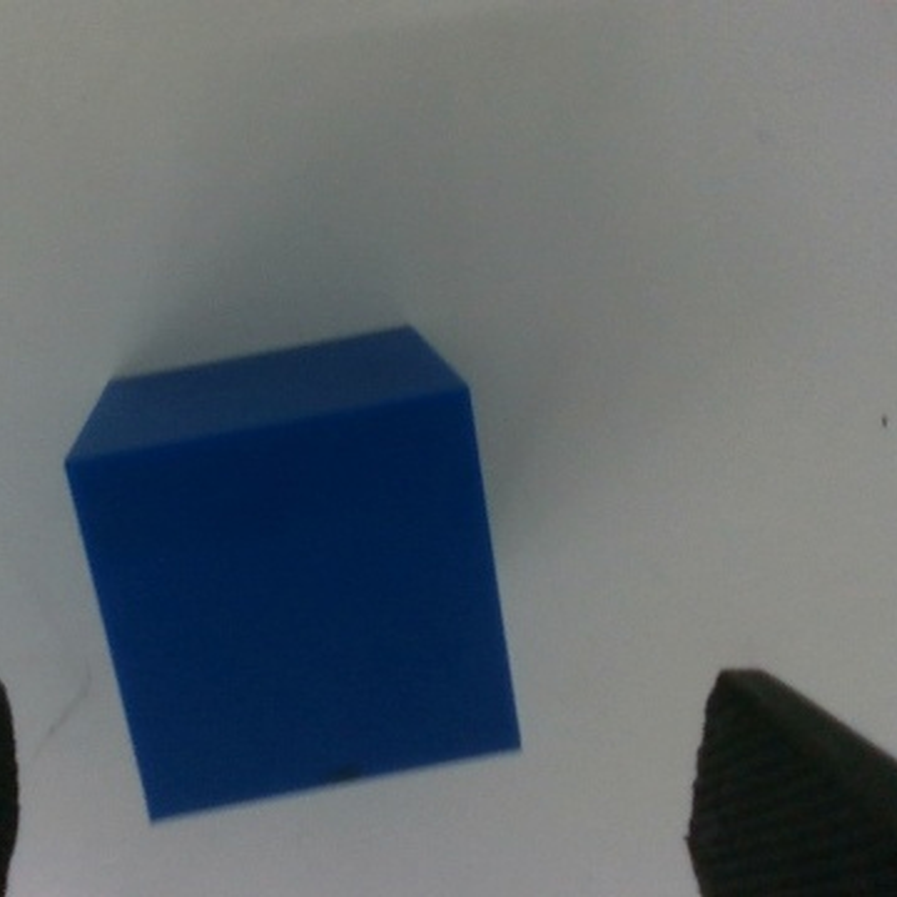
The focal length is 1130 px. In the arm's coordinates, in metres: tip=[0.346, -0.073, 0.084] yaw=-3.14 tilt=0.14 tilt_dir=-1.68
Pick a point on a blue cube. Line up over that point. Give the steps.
Blue cube: pixel (275, 472)
Where the gripper would land: (348, 648)
Gap right in the image ≈ -0.009 m
Gap up in the image ≈ 0.024 m
Image right, in the arm's axes = (cos(yaw), sin(yaw)) = (cos(-3.14), sin(-3.14)) = (-1.000, -0.002)
Image up, in the arm's axes = (-sin(yaw), cos(yaw)) = (0.002, -1.000)
Move = gap right × image right + gap up × image up = -0.009 × (-1.000, -0.002) + 0.024 × (0.002, -1.000) = (0.009, -0.024) m
New position = tip + move = (0.346, -0.073) + (0.009, -0.024) = (0.355, -0.097) m
Length of the move = √(0.009² + (-0.024)²) = 0.026 m
Lined up before the move (within 0.02 m)? 0.026 ≥ 0.02, so no
